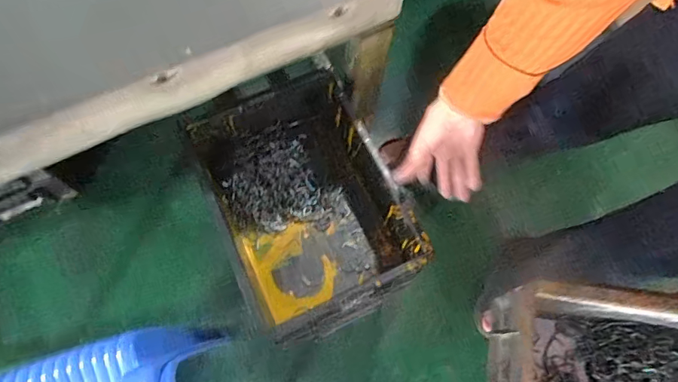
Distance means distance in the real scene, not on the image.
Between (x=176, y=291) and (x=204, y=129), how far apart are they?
1.654ft

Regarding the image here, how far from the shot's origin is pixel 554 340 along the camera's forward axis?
18.38 inches

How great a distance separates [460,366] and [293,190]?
564 mm

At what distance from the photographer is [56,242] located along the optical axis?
1.040 meters

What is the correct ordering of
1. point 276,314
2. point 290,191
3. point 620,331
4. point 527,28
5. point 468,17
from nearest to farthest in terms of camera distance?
1. point 527,28
2. point 620,331
3. point 276,314
4. point 290,191
5. point 468,17

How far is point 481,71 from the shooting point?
0.442 meters

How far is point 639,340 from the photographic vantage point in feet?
1.436

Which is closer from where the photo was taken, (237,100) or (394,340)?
(237,100)

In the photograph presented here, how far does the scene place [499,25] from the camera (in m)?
0.404

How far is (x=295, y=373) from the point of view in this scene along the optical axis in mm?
982

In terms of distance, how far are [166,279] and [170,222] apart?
12.9 centimetres

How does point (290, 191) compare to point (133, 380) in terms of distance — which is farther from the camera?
point (290, 191)

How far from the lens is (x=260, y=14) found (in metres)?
0.687

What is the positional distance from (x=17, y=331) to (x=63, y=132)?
706 mm

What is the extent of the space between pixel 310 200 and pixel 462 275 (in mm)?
499

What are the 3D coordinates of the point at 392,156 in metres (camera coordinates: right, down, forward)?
(0.136, -0.087, 1.123)

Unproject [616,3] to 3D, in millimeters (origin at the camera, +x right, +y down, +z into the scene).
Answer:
(215, -145, 345)

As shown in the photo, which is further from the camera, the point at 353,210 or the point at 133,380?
the point at 353,210

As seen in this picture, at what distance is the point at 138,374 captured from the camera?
0.494 metres

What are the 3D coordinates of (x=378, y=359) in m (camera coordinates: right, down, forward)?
(0.088, 0.377, 0.993)

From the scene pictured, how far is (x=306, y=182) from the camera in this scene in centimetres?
72.3

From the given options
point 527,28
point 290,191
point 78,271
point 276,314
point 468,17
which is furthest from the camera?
point 468,17

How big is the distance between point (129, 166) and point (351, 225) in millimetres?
569
